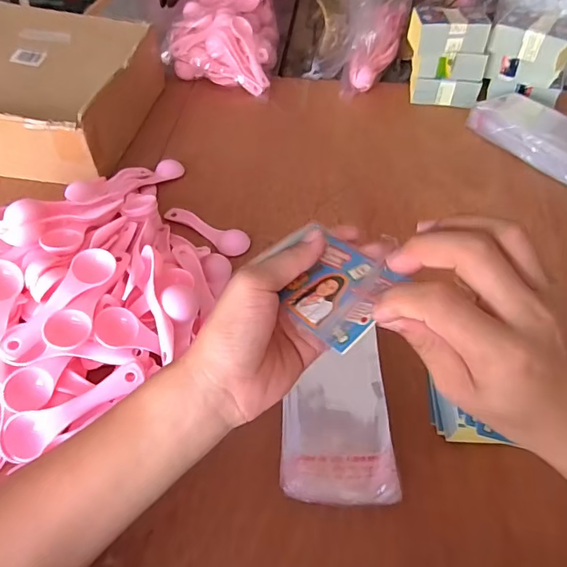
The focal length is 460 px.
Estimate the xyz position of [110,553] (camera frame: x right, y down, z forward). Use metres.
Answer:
(-0.124, 0.193, 0.335)

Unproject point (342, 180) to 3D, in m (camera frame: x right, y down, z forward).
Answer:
(0.077, -0.135, 0.605)

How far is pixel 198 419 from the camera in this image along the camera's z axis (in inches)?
10.45

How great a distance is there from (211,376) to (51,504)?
0.109 meters

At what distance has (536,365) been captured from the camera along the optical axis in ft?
0.727

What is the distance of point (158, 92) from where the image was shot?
0.739m

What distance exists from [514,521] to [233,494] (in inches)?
8.35

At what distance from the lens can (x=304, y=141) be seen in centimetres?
66.1

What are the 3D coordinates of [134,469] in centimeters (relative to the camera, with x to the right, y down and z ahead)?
(-8.4, 10.5, 26.2)

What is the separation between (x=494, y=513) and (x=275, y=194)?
400 mm

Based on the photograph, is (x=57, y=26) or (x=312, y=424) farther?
(x=57, y=26)

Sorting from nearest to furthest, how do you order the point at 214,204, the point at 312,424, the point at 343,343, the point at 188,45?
the point at 343,343 → the point at 312,424 → the point at 214,204 → the point at 188,45

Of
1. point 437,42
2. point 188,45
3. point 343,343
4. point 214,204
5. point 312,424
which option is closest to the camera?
point 343,343

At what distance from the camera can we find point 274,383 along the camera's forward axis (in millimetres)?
287

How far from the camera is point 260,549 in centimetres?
33.8

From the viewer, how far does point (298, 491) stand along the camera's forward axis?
0.346 meters

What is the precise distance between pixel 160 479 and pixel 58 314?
0.582ft

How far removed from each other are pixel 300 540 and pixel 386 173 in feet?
1.475

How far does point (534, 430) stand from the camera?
0.241 m

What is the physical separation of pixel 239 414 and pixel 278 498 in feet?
0.394

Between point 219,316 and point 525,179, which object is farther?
point 525,179

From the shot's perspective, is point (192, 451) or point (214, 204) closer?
point (192, 451)

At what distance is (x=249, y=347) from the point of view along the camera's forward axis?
0.872ft
